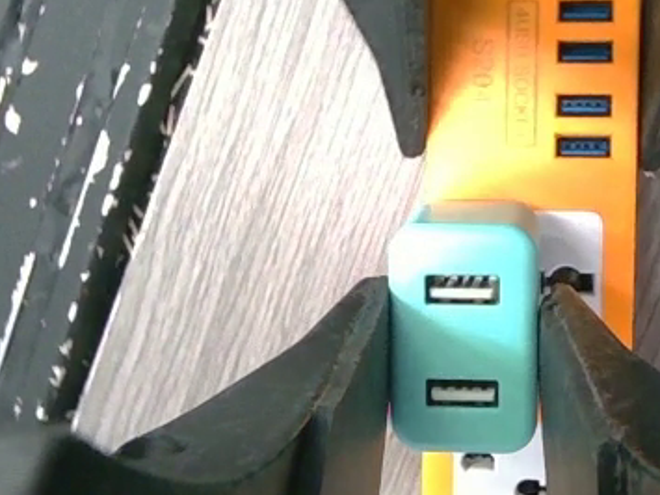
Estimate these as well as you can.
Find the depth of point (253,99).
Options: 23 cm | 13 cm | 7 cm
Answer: 23 cm
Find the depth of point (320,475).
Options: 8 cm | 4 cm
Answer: 8 cm
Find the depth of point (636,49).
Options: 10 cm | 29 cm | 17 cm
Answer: 17 cm
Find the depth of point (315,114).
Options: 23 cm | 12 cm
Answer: 23 cm
